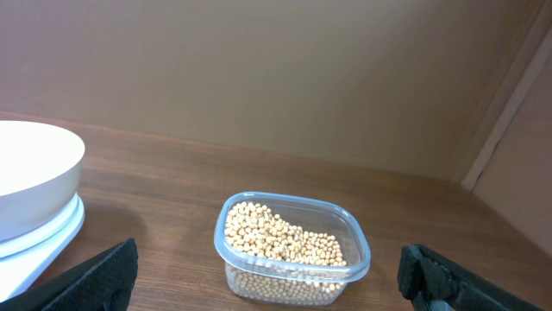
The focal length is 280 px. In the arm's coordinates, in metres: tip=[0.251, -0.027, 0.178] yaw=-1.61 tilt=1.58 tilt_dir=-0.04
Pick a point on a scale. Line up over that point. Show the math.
Scale: at (29, 250)
Going straight down, the gripper lands: below the picture
Error right in the picture ≈ -0.210 m
Error up in the picture ≈ 0.133 m
Picture right, in the arm's axes = (cos(yaw), sin(yaw)) = (cos(-1.61), sin(-1.61)) = (-0.039, -0.999)
Picture up, in the arm's axes = (-sin(yaw), cos(yaw)) = (0.999, -0.039)
Move = error right × picture right + error up × picture up = -0.210 × (-0.039, -0.999) + 0.133 × (0.999, -0.039) = (0.141, 0.205) m
Target = tip + move = (0.251, -0.027) + (0.141, 0.205) = (0.392, 0.178) m
Distance to move = √(0.141² + 0.205²) = 0.249 m
Lined up before the move (within 0.02 m)? 0.249 ≥ 0.02, so no
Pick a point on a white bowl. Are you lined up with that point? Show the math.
White bowl: at (40, 148)
Going straight down, the gripper lands: below the picture
Error right in the picture ≈ -0.268 m
Error up in the picture ≈ 0.235 m
Picture right, in the arm's axes = (cos(yaw), sin(yaw)) = (cos(-1.61), sin(-1.61)) = (-0.039, -0.999)
Picture up, in the arm's axes = (-sin(yaw), cos(yaw)) = (0.999, -0.039)
Move = error right × picture right + error up × picture up = -0.268 × (-0.039, -0.999) + 0.235 × (0.999, -0.039) = (0.245, 0.259) m
Target = tip + move = (0.251, -0.027) + (0.245, 0.259) = (0.496, 0.232) m
Distance to move = √(0.245² + 0.259²) = 0.357 m
Lined up (within 0.02 m)? 0.357 ≥ 0.02, so no
